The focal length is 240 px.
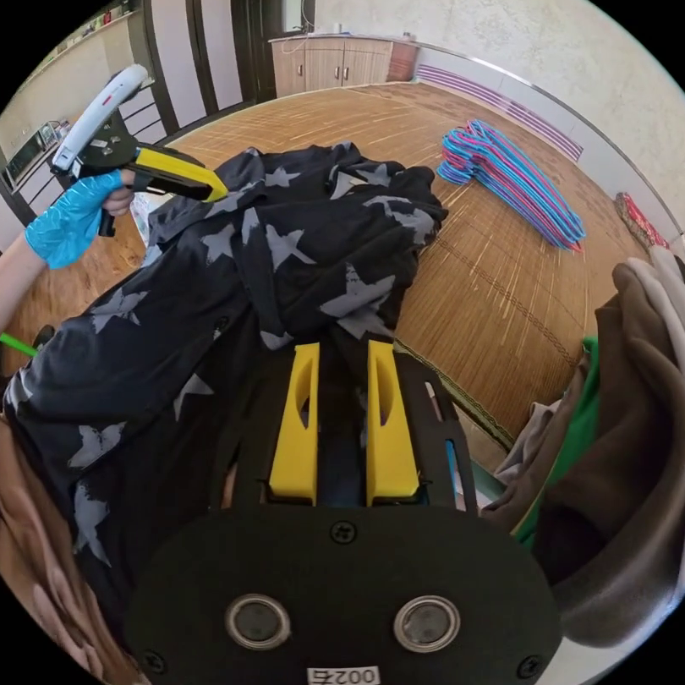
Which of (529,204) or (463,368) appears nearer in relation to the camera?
(463,368)

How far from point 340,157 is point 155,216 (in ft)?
1.213

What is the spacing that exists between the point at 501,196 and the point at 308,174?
1.444ft

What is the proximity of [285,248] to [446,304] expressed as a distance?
220 millimetres

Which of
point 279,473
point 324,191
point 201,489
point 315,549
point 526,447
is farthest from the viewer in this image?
point 324,191

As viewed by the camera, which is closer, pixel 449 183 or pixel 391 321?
pixel 391 321

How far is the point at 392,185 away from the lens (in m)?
0.358

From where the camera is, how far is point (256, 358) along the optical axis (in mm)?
241

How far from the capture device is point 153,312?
0.227 m

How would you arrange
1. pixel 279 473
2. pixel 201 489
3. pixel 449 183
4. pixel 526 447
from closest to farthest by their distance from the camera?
pixel 279 473
pixel 201 489
pixel 526 447
pixel 449 183

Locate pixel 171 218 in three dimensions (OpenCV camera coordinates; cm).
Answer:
(-29.0, -21.1, 30.9)

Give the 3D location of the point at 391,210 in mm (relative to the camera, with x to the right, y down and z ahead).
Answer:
(75, -202, 326)

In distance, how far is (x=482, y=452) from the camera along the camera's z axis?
0.234m

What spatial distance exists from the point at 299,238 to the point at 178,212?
24.1 cm

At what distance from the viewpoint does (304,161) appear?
0.386 meters

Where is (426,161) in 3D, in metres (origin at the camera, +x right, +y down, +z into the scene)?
(0.199, -0.434, 0.451)

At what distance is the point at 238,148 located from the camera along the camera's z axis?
0.447m

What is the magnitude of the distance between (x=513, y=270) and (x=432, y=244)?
0.160 meters

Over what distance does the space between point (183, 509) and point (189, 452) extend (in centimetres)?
6.1

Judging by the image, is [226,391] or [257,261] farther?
[257,261]

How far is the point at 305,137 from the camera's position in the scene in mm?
475

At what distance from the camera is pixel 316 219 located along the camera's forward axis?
30.4 cm

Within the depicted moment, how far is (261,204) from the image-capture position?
1.033 feet
